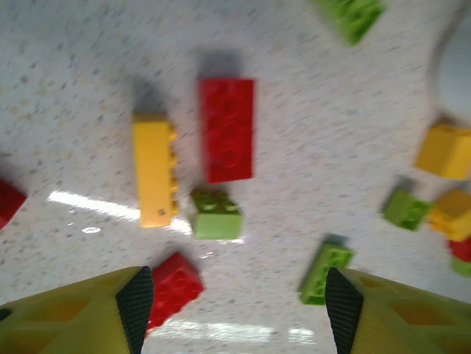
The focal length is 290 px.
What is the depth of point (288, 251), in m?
0.26
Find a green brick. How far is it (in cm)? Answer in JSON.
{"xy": [335, 256], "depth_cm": 26.5}
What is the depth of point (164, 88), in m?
0.18
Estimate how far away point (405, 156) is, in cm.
26.4
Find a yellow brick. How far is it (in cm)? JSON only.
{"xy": [445, 153], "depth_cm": 24.3}
